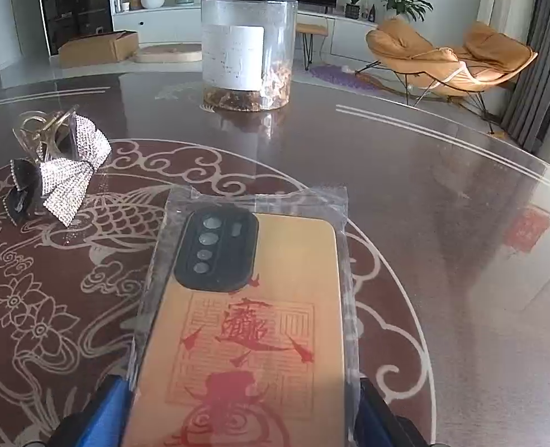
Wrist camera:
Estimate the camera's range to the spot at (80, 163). 18.8cm
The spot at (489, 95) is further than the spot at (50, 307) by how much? 186.4cm
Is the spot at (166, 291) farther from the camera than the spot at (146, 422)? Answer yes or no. yes
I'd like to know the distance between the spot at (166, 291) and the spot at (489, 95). 265.0cm
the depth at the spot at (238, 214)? 16.0cm
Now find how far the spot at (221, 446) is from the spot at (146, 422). 2.3cm
